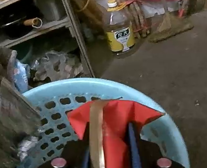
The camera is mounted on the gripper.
Quick one: the surface at (141, 3) nearer the lens than the surface at (63, 53)? Write 1 for yes and 0 for no.
0

The surface at (167, 151) and the surface at (103, 2): which of them is farther from the lens?
The surface at (103, 2)

Depth to the surface at (55, 152), please.
31.9 cm

How far is the surface at (55, 152) away from the surface at (63, 64)?
75.7 cm

Measure how far the surface at (63, 53) and the surface at (167, 151) are from each other.
90.8 cm

I want to know how far the surface at (63, 64) is from the camera.
102.9 cm

Using depth, how far is the surface at (103, 2) from the surface at (104, 76)?
49.1 cm

